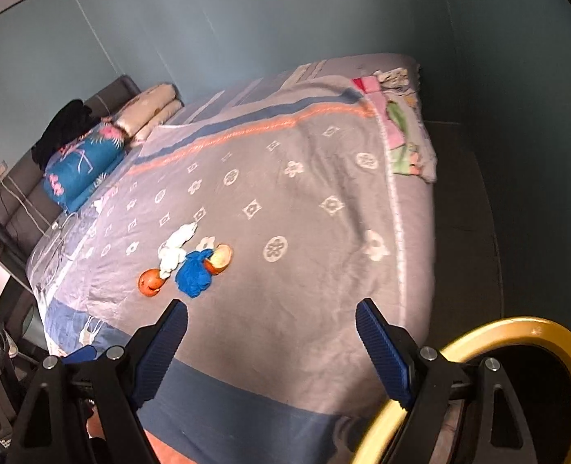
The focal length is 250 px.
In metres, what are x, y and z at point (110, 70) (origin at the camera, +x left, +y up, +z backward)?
(1.730, 1.635, -1.663)

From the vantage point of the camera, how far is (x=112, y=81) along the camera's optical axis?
5.659 ft

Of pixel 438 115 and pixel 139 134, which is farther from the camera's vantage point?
pixel 139 134

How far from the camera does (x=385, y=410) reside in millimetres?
149

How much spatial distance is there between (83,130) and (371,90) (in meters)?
1.705

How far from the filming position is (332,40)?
113.9cm

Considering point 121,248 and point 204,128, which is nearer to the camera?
point 121,248

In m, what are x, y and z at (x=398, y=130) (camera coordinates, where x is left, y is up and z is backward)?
(-0.251, 0.223, -0.481)

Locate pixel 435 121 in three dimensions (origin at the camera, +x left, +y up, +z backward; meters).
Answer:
(-0.955, 0.695, -1.275)

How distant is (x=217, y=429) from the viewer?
0.753ft

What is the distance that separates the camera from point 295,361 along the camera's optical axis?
0.886 ft

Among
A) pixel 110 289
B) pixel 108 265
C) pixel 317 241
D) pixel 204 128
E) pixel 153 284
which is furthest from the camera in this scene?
pixel 204 128

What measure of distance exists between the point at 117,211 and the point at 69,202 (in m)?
0.838

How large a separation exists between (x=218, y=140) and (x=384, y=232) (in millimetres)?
641

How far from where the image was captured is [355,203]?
381mm

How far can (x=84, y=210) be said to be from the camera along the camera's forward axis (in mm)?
1124

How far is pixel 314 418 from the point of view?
0.696 ft

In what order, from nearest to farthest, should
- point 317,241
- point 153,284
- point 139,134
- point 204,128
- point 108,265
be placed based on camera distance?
point 317,241 → point 153,284 → point 108,265 → point 204,128 → point 139,134

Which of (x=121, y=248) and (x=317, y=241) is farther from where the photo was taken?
(x=121, y=248)

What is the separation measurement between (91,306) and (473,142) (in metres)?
1.729

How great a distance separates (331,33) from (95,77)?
2.173m

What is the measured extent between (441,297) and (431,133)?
1007 mm

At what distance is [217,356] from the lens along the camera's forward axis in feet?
1.009
